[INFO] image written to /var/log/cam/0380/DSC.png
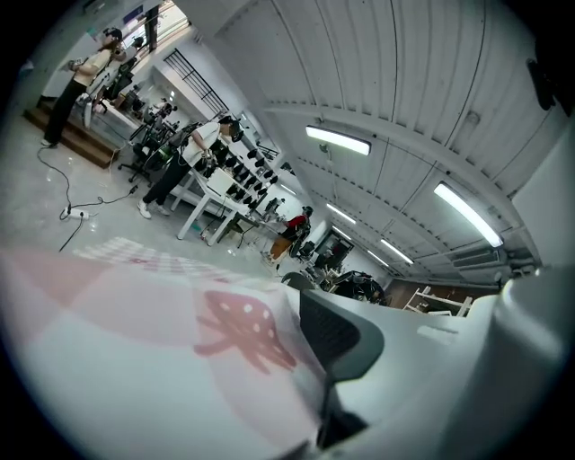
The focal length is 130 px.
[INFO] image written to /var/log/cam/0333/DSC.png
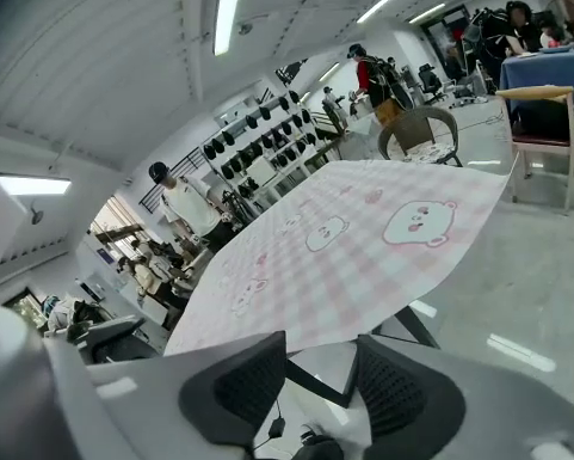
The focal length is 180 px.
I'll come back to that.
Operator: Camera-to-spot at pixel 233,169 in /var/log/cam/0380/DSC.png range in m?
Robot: 2.49 m
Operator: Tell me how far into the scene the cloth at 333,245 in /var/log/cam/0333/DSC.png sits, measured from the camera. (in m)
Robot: 0.25 m
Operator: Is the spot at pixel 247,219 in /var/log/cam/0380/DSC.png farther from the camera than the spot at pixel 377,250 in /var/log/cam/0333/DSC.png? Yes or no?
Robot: yes
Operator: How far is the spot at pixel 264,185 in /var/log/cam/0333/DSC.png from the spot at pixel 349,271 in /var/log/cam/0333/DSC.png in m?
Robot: 2.03 m
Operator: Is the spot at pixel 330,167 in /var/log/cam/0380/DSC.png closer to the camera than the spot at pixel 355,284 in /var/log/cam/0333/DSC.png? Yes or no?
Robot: no
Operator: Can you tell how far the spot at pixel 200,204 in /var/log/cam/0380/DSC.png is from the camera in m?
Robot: 1.42 m
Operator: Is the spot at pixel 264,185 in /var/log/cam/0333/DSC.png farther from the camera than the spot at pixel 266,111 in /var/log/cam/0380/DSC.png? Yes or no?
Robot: no
